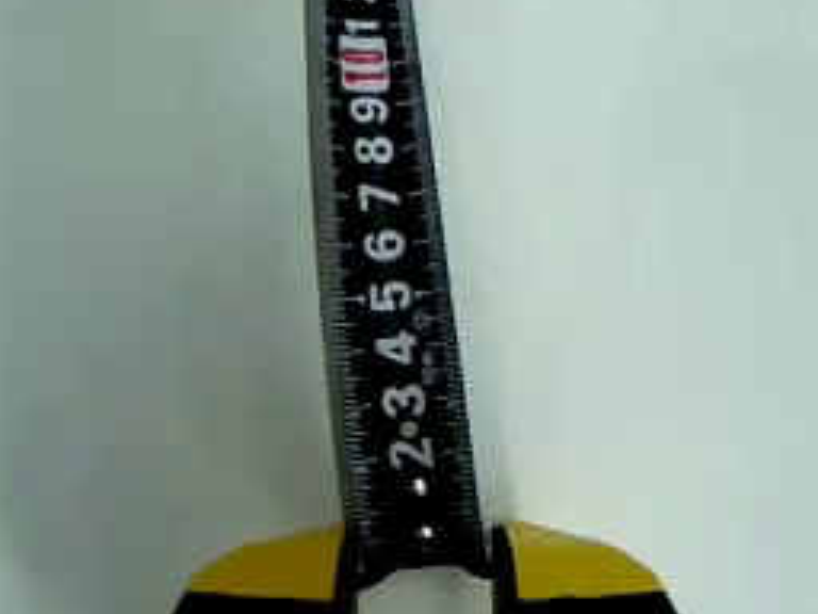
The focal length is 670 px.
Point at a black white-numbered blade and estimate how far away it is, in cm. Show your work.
Location: (391, 330)
Opposite edges: (318, 166), (429, 150)
Size in pixels = √((429 - 318)² + (166 - 150)²) = 112 px
True size ≈ 2.2 cm
Distance = focal length · true size / size in pixels = 670 · 2.2 / 112 = 13.2 cm
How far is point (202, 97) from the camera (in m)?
0.15
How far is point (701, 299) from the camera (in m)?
0.14
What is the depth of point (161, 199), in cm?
14.7
